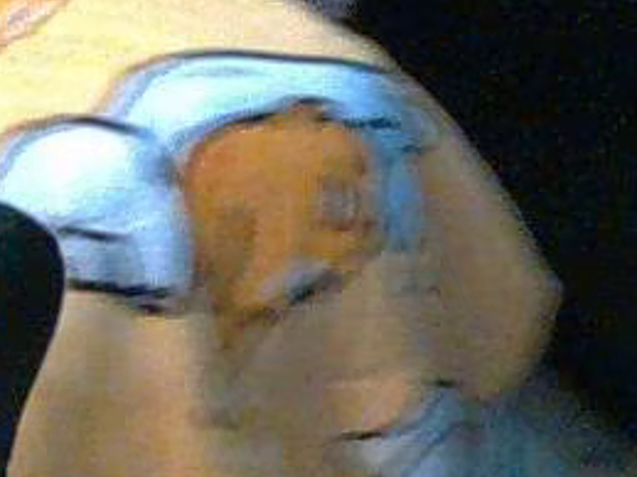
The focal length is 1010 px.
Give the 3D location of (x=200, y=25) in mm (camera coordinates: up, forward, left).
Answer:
(123, 569, 69)

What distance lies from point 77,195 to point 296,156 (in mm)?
120

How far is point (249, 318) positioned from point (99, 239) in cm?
9.2

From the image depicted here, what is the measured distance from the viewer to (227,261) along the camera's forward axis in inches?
20.12

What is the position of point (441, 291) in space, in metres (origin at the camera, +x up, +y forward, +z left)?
(-0.034, 0.653, -0.079)

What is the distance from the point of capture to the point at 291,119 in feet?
1.773

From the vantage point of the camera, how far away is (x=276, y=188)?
52.6 centimetres

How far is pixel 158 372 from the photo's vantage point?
0.490 m

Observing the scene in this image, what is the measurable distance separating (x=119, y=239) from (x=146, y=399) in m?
0.079

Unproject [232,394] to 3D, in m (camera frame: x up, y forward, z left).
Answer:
(-0.082, 0.527, 0.046)

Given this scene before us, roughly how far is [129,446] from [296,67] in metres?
0.226

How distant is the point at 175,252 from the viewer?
49.5 cm

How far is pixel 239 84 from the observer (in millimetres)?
537

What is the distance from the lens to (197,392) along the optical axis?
1.648 feet

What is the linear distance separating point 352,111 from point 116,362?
197mm

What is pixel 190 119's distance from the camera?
20.29 inches

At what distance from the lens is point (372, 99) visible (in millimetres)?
583
